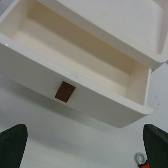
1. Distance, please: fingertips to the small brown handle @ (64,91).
That's about 0.131 m.
